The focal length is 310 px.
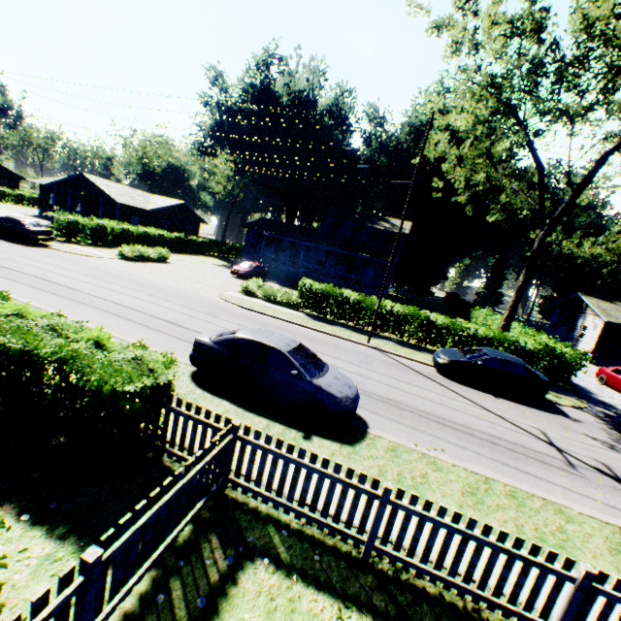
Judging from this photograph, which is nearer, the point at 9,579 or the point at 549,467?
the point at 9,579

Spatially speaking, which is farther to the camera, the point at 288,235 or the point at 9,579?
the point at 288,235

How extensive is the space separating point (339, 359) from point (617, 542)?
919cm

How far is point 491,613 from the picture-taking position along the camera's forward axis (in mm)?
4316

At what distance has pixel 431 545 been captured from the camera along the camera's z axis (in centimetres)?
443

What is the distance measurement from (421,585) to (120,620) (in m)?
3.88

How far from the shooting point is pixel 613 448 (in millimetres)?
11086

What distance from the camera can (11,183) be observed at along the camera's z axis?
58.6 meters

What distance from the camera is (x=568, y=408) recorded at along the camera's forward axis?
47.7 feet

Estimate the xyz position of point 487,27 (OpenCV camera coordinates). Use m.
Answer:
(9.84, -15.71, 17.25)

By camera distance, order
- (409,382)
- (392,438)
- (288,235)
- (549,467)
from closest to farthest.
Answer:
(392,438), (549,467), (409,382), (288,235)

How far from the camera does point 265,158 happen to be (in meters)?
47.7

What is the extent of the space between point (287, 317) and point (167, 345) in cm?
870

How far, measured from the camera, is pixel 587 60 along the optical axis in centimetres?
1266

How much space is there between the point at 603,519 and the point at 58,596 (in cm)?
977

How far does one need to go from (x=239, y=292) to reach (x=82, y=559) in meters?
20.2

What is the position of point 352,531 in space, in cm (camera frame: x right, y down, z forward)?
(68, 355, 499)

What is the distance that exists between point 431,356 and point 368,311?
15.6ft

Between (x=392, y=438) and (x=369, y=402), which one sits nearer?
(x=392, y=438)

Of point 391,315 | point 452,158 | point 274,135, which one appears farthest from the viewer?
point 274,135

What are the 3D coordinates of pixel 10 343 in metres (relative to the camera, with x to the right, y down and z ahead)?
(-5.34, 0.58, 5.52)

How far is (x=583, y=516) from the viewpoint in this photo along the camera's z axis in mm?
6766

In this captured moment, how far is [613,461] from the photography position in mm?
10086
